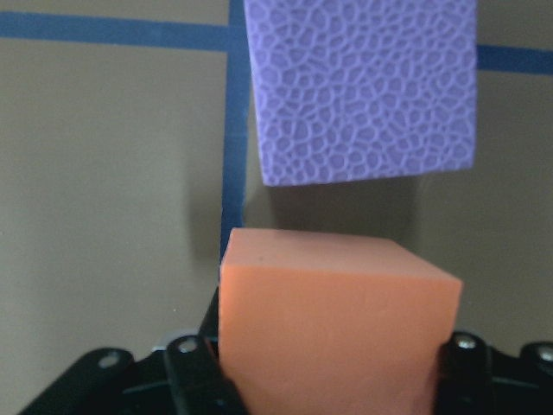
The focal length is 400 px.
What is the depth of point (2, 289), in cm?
18.0
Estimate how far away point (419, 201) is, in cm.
17.8
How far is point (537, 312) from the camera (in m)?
0.191
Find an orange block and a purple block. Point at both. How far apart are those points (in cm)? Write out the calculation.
Orange block: pixel (337, 321), depth ≈ 11.1 cm
Purple block: pixel (363, 86), depth ≈ 10.5 cm
Difference in the image plane ≈ 6.3 cm
Depth difference = 11.1 − 10.5 = 0.6 cm
Total distance = √(difference in the image plane² + depth difference²) = √(6.3² + 0.6²) = 6.3 cm
